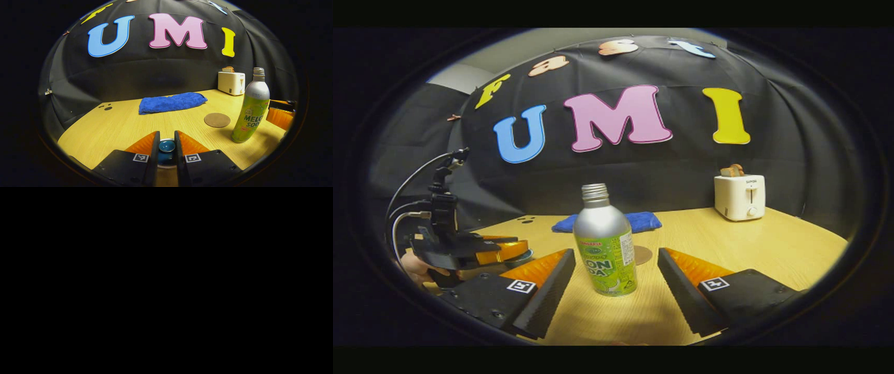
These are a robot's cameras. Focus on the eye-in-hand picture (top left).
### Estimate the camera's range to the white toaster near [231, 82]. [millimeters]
Roughly 436 mm.

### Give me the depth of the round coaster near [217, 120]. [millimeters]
Roughly 243 mm.

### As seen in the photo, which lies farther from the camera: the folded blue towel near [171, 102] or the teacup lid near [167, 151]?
The folded blue towel.

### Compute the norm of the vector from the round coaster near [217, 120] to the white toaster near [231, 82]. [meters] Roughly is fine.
Roughly 0.36 m.

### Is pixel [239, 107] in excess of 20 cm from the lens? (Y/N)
Y.

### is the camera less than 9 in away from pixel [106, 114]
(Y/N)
N.

